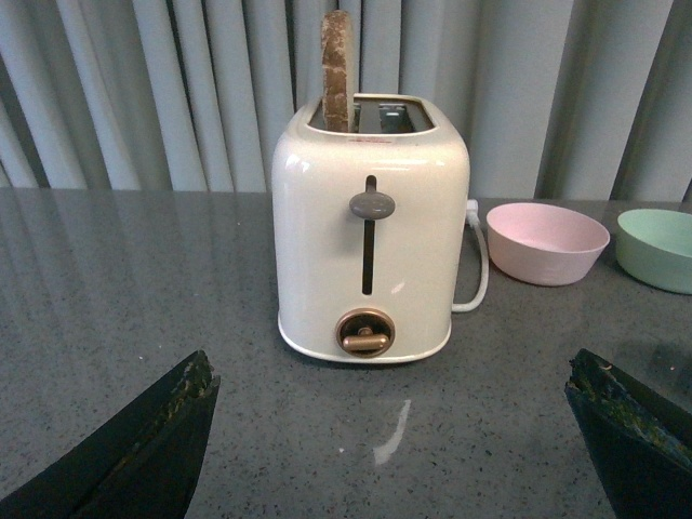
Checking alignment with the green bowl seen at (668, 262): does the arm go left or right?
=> right
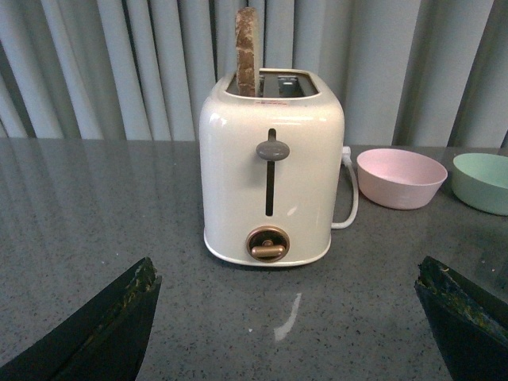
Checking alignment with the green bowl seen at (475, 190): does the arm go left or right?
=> right
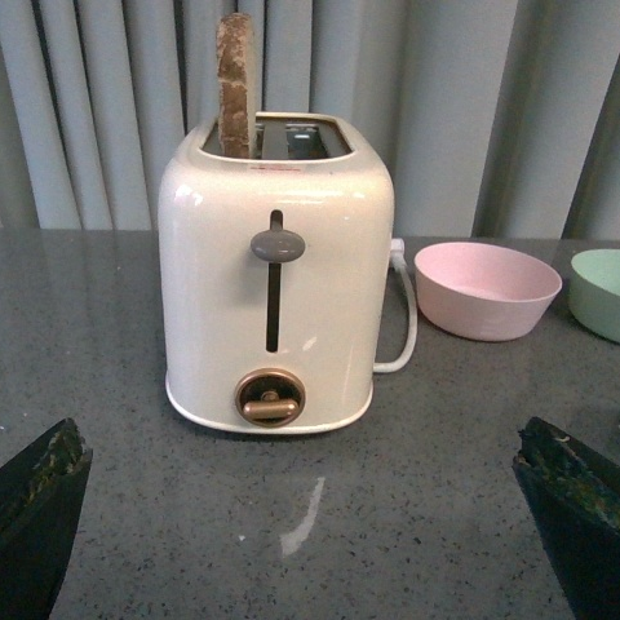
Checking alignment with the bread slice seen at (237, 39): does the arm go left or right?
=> left
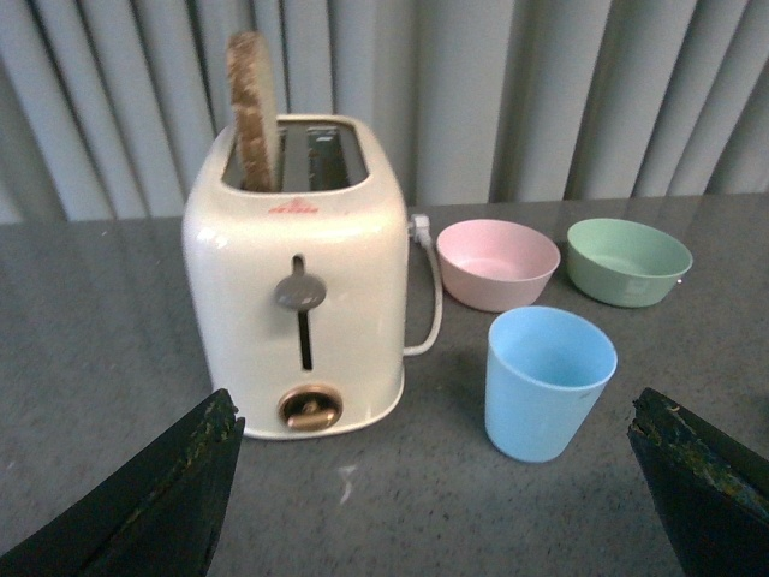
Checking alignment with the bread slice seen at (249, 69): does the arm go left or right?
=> left
